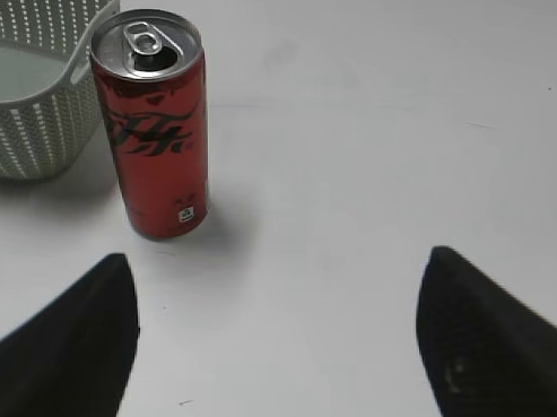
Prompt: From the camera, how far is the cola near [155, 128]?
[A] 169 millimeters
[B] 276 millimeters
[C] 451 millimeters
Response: [B]

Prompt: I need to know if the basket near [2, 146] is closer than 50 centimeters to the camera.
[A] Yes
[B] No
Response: [A]

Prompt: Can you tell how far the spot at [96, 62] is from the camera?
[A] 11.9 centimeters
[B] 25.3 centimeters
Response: [B]

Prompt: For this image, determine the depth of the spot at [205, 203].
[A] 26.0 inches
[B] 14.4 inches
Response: [B]

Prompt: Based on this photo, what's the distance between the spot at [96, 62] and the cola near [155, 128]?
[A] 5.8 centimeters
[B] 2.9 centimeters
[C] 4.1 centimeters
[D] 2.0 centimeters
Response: [C]

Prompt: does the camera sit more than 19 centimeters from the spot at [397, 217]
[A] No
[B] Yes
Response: [B]

